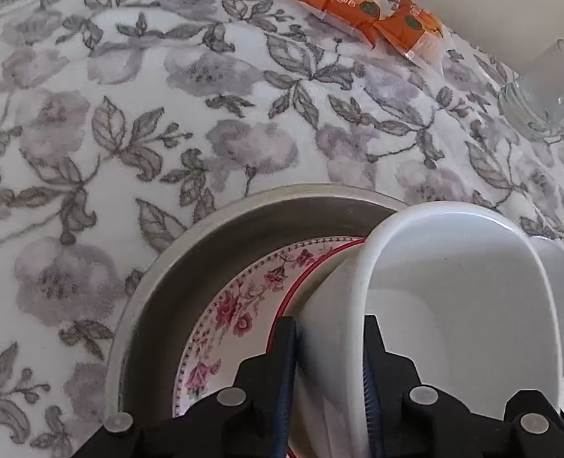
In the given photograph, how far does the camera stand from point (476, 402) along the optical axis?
0.448 feet

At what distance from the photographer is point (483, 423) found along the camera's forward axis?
66 mm

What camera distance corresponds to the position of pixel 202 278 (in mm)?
170

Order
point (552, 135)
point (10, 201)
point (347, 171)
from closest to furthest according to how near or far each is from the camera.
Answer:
point (10, 201) < point (347, 171) < point (552, 135)

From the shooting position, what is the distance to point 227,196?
0.810 feet

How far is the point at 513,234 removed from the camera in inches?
4.81

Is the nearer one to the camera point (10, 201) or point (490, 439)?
point (490, 439)

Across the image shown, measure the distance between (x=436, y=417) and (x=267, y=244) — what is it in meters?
0.13

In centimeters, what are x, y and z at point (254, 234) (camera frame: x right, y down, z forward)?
(-1.4, 0.3, 18.4)

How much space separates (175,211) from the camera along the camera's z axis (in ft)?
0.77

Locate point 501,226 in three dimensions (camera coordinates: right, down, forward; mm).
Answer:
(83, -1, 121)

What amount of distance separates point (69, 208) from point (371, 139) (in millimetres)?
238

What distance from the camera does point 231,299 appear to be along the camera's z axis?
170 mm

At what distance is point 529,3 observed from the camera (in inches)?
13.70

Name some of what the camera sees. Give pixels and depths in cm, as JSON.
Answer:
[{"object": "floral plate", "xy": [227, 335], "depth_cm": 17.4}, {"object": "white bowl", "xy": [448, 329], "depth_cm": 15.8}, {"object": "metal pan", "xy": [180, 264], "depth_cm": 16.5}]

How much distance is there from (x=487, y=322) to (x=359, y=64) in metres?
0.26

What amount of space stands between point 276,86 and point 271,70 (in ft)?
0.06

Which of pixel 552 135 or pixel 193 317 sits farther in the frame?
pixel 552 135
